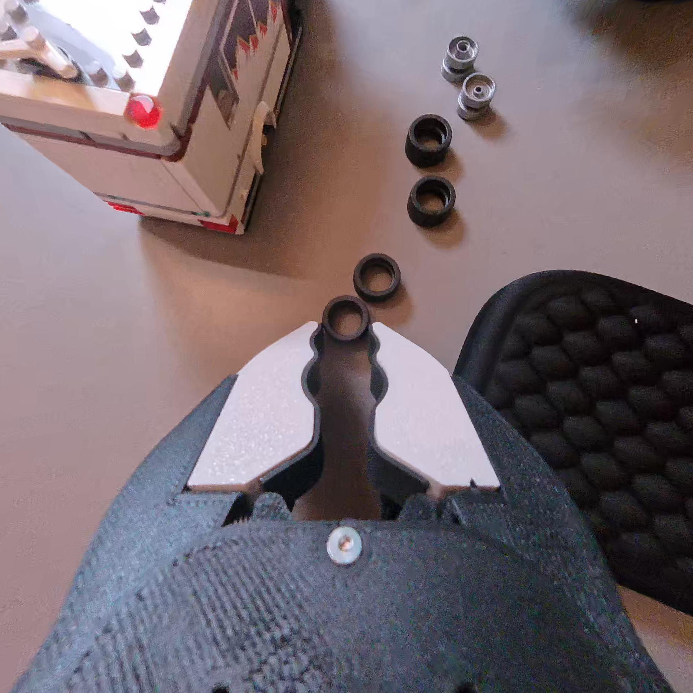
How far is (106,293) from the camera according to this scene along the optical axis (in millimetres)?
155

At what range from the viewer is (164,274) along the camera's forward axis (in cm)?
15.7

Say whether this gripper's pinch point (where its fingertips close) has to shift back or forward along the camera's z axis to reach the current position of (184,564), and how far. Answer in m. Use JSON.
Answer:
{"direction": "back", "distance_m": 0.097}

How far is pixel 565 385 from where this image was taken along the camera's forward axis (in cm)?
12.6

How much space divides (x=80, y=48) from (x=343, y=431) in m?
0.16

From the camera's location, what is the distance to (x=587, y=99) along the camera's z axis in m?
0.17

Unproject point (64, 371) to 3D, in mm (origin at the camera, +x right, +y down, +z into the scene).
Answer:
(-145, 13, 150)

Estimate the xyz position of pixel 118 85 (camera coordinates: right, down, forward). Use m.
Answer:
(-0.067, -0.077, 0.086)

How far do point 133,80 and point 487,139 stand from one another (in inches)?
6.56

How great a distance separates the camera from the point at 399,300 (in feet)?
0.50

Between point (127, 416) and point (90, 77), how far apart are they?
13.4 centimetres

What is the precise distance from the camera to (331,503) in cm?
13.9

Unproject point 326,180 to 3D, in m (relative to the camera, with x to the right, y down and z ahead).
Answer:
(-0.011, -0.093, 0.163)

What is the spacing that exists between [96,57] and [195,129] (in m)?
0.03

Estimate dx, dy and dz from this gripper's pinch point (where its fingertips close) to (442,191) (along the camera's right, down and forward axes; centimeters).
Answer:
(5.1, -7.3, 1.1)

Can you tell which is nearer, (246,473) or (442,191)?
(246,473)

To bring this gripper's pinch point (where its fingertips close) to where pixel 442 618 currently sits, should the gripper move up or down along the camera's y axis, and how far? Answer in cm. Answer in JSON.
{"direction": "down", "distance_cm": 4.8}

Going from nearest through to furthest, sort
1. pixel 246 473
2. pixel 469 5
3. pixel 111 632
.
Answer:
pixel 111 632, pixel 246 473, pixel 469 5

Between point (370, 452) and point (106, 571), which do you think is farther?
point (370, 452)

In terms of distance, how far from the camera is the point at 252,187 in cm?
15.5

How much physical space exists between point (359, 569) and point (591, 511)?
12.4 centimetres

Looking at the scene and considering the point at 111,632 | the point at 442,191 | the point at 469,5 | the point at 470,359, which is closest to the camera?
the point at 111,632

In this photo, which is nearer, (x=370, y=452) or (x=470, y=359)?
(x=370, y=452)

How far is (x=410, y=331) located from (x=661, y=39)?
0.753 ft

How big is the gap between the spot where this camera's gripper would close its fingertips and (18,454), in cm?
17.4

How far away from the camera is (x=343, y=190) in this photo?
0.531 feet

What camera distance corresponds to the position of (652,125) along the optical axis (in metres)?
0.16
